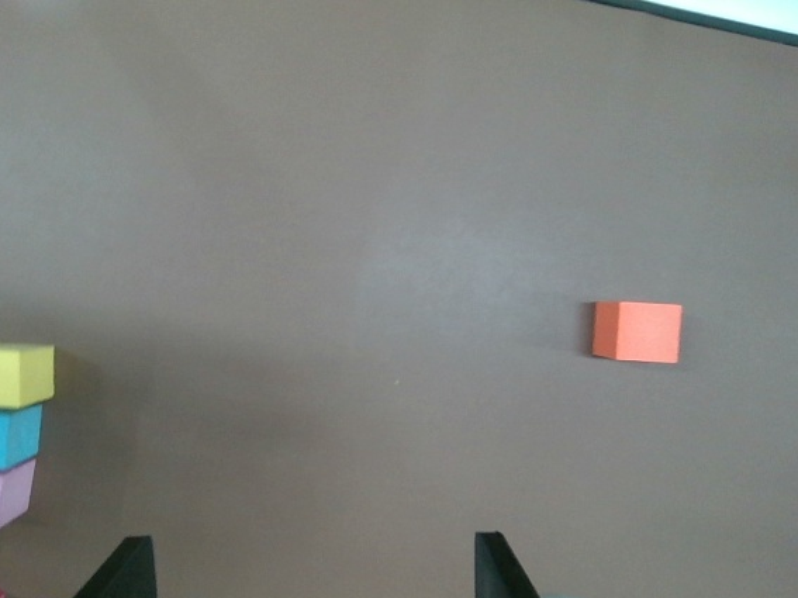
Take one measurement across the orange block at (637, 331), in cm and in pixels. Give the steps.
Real size ≈ 5.8 cm
Edge pixels: (635, 361), (639, 303)
Apparent size = √((639 - 635)² + (361 - 303)²) = 58 px
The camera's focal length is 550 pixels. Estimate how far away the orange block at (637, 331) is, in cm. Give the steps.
Depth = focal length · real size / apparent size = 550 · 5.8 / 58 = 55.0 cm
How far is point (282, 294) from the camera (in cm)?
61.1
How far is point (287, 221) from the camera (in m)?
0.605
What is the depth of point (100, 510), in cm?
63.4
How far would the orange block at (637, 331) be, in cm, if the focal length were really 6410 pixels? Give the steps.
Depth = focal length · real size / apparent size = 6410 · 5.8 / 58 = 641.0 cm
